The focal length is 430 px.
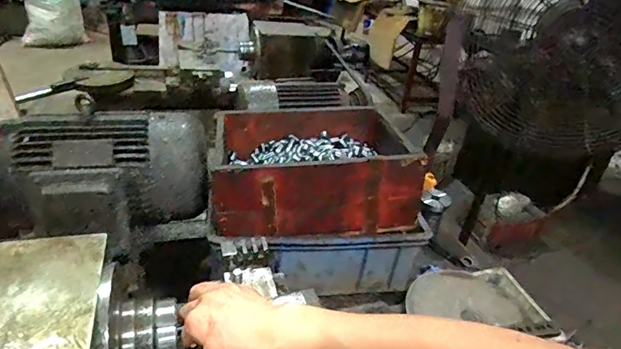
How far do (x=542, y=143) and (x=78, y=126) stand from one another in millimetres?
2631

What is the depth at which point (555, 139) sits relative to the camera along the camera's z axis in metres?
2.540

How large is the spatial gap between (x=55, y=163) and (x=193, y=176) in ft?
0.643

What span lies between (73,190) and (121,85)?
0.718 m

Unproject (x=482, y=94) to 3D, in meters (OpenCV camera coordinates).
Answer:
(1.058, -0.489, 2.617)

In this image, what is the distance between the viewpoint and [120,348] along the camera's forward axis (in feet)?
1.320

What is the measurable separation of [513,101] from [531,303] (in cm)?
191.1

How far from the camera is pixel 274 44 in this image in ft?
4.376

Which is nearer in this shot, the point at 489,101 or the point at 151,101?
the point at 151,101

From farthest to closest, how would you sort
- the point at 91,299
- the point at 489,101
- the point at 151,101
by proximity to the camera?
the point at 489,101 → the point at 151,101 → the point at 91,299

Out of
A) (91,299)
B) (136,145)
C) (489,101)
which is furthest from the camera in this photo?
(489,101)

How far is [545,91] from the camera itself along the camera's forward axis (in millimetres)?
2170

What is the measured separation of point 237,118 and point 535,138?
2.329 metres

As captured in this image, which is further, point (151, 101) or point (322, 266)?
point (151, 101)

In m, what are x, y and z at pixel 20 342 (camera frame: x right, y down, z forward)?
(-0.229, 0.133, 0.336)

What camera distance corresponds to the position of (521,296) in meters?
0.809

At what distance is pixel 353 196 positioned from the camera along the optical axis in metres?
0.706

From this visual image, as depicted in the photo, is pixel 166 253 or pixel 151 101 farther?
pixel 151 101

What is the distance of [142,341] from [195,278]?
51.8 centimetres

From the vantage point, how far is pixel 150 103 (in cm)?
126.4

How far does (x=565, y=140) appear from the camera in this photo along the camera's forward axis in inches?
98.39

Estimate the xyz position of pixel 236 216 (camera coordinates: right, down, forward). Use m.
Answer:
(-0.117, 0.066, 0.672)

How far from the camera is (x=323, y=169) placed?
670 millimetres
